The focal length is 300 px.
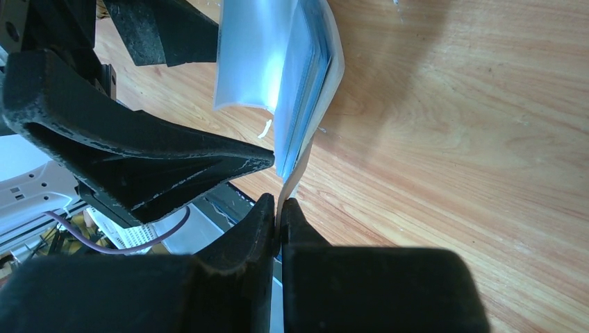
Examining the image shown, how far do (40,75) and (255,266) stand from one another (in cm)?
7.3

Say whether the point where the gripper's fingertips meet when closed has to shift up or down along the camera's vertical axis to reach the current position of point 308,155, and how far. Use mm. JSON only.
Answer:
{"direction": "up", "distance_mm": 23}

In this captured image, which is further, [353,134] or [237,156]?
[353,134]

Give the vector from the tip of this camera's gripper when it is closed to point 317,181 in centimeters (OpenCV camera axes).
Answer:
(2.8, -0.4, 10.5)

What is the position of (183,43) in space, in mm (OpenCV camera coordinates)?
(-71, -79, 194)

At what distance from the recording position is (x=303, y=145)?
15.0 cm

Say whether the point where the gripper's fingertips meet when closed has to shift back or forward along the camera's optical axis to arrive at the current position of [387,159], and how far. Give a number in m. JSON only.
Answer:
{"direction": "forward", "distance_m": 0.043}

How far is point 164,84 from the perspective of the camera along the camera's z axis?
39.2 centimetres

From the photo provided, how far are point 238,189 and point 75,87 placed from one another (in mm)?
302

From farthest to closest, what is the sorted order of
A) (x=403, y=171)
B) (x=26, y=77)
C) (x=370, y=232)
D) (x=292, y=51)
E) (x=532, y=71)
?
1. (x=370, y=232)
2. (x=403, y=171)
3. (x=292, y=51)
4. (x=532, y=71)
5. (x=26, y=77)

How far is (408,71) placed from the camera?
0.513 feet

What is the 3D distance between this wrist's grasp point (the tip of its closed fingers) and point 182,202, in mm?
56

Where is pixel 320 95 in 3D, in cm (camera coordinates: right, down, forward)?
(1.3, -3.2, 13.6)

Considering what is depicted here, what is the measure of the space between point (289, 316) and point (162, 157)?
0.10m

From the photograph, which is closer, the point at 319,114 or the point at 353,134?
the point at 319,114

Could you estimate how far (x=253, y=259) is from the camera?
2.82 inches

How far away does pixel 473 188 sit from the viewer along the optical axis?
0.16m

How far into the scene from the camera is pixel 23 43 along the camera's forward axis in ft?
0.34

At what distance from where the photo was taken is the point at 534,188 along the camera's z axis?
0.457ft

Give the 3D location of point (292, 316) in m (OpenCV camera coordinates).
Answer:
(0.000, 0.015, 0.030)

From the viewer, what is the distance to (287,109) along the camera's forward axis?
16.2cm

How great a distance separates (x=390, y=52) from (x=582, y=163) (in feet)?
0.32

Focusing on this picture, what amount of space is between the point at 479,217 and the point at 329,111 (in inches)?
4.40

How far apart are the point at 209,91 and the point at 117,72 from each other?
1.003 ft

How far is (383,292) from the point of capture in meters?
0.03

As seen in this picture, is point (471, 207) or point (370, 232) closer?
point (471, 207)

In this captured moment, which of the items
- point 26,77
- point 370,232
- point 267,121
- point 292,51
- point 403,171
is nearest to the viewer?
point 26,77
